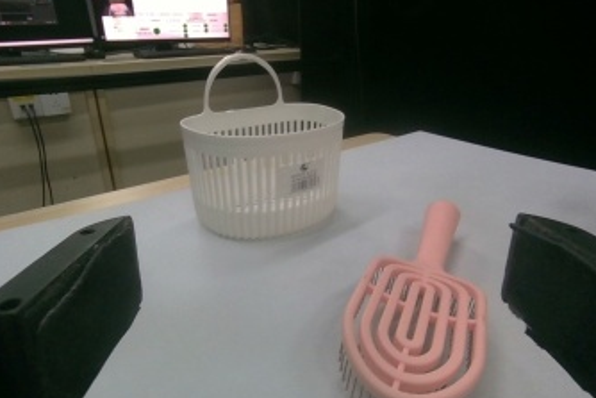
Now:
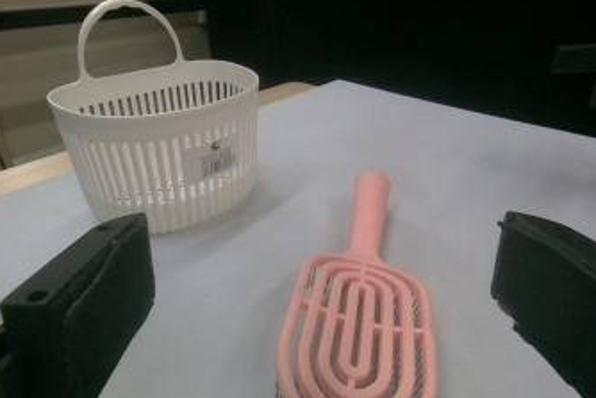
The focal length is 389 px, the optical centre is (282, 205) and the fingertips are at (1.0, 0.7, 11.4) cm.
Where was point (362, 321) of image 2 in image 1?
[420, 309]
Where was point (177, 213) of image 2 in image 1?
[267, 222]
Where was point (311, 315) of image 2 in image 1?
[374, 299]
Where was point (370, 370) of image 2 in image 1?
[423, 344]
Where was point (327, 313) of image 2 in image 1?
[389, 299]
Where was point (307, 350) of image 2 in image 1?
[369, 324]
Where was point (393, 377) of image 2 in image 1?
[445, 351]
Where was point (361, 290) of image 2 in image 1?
[422, 287]
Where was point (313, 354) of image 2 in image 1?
[373, 327]
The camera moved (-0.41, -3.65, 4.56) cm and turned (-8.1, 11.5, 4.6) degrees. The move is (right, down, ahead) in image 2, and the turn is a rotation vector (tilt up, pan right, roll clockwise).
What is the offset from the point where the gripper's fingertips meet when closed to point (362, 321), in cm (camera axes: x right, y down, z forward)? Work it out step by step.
Match in image 1: (420, 309)
Lens distortion: small
Without the rotation = (420, 309) rotated by (8.1, -11.5, -4.6) degrees = (340, 241)
Disparity in y = 241 - 321 = -80 px
Pixels from centre = 241 - 205 = 36 px
Depth = (focal length * move down - pixels from centre * move ahead) / disparity = (389 * (-3.65) - 36 * 4.56) / (-80) = (-1419.85 - 164.16) / (-80) = -1584.01 / (-80) = 19.8 cm
Right of the camera = (x - centre x) * depth / focal length = (362 - 282) * 19.8 / 389 = 4.1 cm
Down from the camera = (y - centre y) * depth / focal length = (321 - 205) * 19.8 / 389 = 5.9 cm
Offset = (right, down, depth) - fingertips = (4.1, 5.9, 19.8) - (1.0, 0.7, 11.4) = (3.1, 5.2, 8.4) cm
Is that point where the fingertips would close? no
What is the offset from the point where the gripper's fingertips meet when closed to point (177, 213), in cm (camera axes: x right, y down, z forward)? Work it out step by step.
Match in image 1: (267, 222)
Lens distortion: small
Without the rotation = (267, 222) rotated by (8.1, -11.5, -4.6) degrees = (186, 171)
Disparity in y = 171 - 213 = -42 px
Pixels from centre = 171 - 205 = -34 px
Depth = (focal length * move down - pixels from centre * move ahead) / disparity = (389 * (-3.65) - (-34) * 4.56) / (-42) = (-1419.85 - (-155.04)) / (-42) = -1264.81 / (-42) = 30.1 cm
Right of the camera = (x - centre x) * depth / focal length = (177 - 282) * 30.1 / 389 = -8.1 cm
Down from the camera = (y - centre y) * depth / focal length = (213 - 205) * 30.1 / 389 = 0.6 cm
Offset = (right, down, depth) - fingertips = (-8.1, 0.6, 30.1) - (1.0, 0.7, 11.4) = (-9.1, -0.1, 18.7) cm
Is that point where the fingertips would close? no
